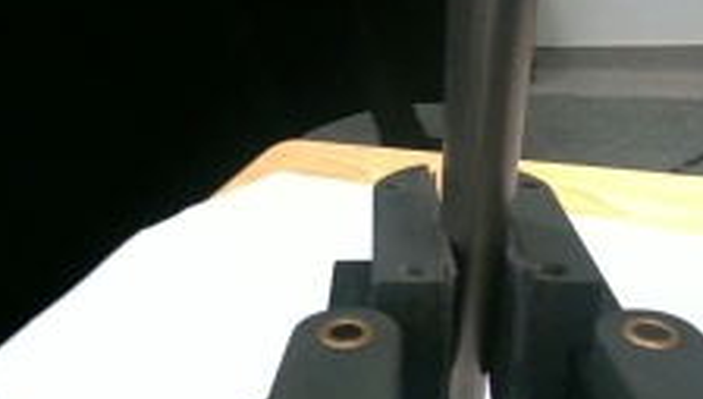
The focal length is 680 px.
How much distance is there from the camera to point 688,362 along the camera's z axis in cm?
6.5

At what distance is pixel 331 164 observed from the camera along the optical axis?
62.1 centimetres

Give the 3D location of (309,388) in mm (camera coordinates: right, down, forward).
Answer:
(-4, 17, 63)

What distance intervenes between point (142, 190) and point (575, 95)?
1160mm

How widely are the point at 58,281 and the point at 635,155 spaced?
48.63 inches

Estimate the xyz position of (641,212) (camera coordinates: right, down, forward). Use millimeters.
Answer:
(184, 8, 420)

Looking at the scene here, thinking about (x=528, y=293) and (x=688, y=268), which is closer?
(x=528, y=293)

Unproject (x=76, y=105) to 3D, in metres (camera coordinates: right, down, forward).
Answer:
(-0.492, -0.171, 1.260)

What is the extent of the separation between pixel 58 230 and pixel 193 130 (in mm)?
338

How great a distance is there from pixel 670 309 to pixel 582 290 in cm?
28.3

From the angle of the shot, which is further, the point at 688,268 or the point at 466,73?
the point at 688,268

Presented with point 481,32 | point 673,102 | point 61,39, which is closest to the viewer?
point 481,32

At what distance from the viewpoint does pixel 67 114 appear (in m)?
1.250

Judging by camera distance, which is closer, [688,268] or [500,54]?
[500,54]

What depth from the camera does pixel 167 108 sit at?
1.399m

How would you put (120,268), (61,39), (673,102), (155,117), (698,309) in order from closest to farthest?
(698,309)
(120,268)
(61,39)
(155,117)
(673,102)

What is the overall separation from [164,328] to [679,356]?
0.435 metres

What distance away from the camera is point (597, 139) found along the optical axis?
5.337 feet

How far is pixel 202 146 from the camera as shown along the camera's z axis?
4.837ft

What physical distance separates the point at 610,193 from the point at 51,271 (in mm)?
1092

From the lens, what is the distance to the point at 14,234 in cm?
120.6

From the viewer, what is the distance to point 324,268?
456 millimetres

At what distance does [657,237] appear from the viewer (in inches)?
14.48
